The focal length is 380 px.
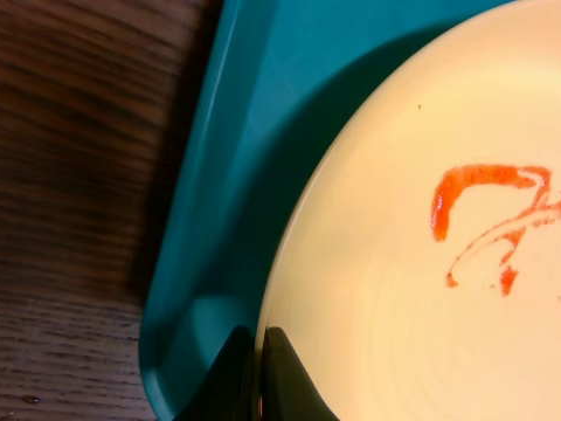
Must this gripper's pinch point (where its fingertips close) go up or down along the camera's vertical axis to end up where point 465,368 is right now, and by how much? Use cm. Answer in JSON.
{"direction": "down", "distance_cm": 2.0}

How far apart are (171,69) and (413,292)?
0.095 metres

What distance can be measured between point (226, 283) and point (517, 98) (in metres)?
0.101

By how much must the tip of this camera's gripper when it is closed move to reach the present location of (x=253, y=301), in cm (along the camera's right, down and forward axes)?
(-0.1, -0.7, 1.9)

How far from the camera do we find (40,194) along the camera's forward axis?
0.092 metres

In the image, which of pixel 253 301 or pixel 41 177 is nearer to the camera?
pixel 41 177

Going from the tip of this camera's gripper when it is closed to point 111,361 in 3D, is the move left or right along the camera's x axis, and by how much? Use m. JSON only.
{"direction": "left", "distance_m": 0.042}

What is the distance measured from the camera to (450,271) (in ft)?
0.399

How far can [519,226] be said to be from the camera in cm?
12.7

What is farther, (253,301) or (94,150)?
(253,301)

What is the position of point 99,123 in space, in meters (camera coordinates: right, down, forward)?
(-0.046, -0.022, 0.093)

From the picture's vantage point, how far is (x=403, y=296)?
0.386ft

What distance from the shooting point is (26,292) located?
0.096 m

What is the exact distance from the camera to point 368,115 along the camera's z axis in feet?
0.334

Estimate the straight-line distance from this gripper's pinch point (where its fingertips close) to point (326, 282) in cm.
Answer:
2.7

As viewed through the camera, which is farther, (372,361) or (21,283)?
(372,361)

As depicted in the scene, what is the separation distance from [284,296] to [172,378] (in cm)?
4.2

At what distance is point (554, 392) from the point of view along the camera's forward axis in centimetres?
14.7

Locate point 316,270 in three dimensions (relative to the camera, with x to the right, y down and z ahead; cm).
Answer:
(1.0, 1.7, 10.6)

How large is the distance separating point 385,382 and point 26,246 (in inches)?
4.43

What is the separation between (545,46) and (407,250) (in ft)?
0.226

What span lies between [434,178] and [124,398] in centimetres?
11.2

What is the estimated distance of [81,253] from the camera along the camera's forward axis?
0.321ft

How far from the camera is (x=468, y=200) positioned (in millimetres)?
118

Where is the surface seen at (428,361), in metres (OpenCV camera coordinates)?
(0.048, 0.050, 0.127)
